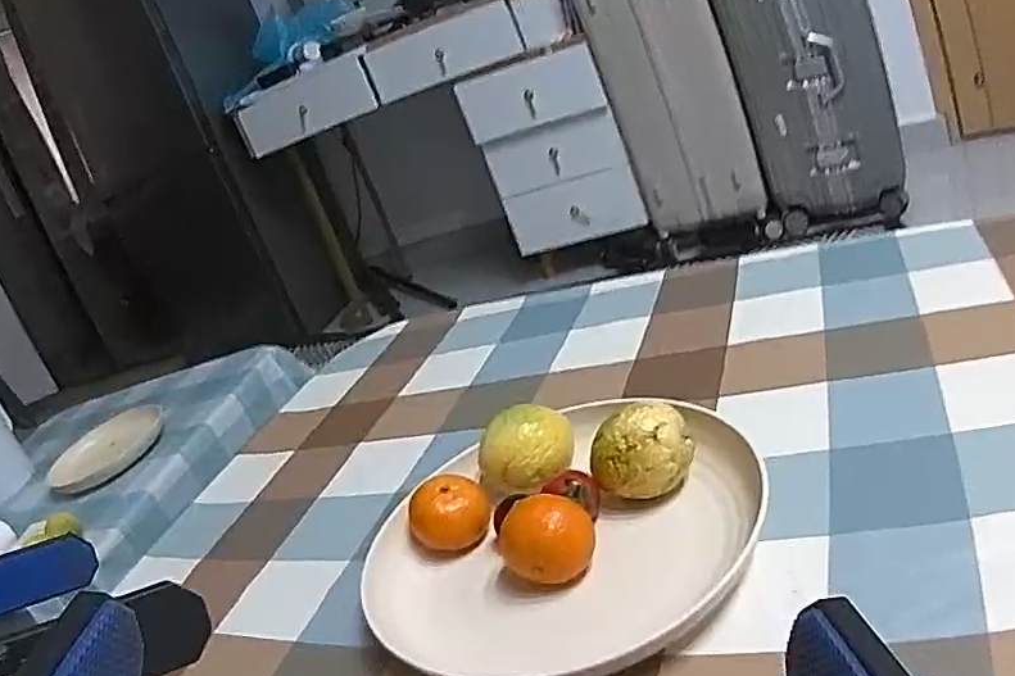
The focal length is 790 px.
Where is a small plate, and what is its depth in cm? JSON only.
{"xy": [673, 557], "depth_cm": 34.4}
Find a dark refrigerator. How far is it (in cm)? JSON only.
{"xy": [139, 25], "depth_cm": 195.0}
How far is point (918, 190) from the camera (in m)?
1.785
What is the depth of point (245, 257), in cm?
226.6
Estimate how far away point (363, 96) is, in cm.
192.6
